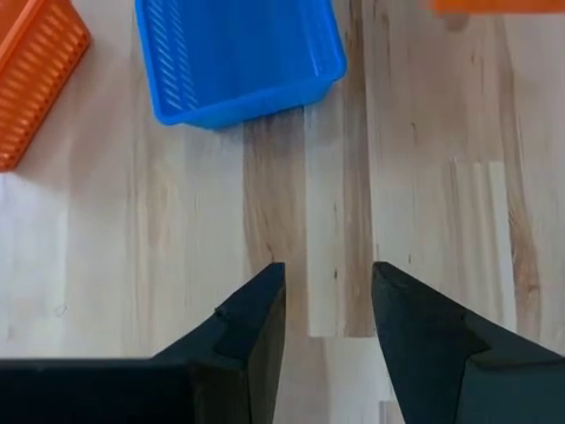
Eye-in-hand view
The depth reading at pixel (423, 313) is 73 mm.
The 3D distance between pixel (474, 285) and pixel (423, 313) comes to 196 mm.
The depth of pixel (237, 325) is 67 mm.
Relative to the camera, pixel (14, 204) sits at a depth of 302 mm.
